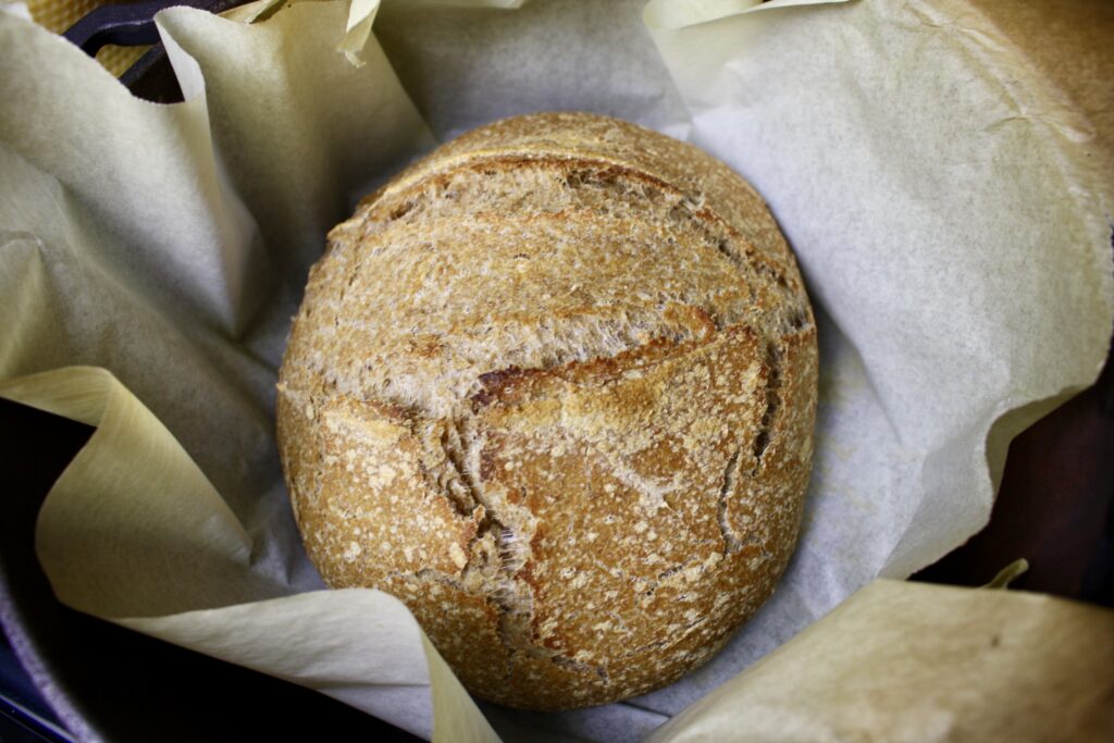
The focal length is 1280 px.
[INFO] camera-to-round bread loaf @ (554,408) distance: 42.3cm
[INFO] width across the round bread loaf @ (554,408): 18.3cm
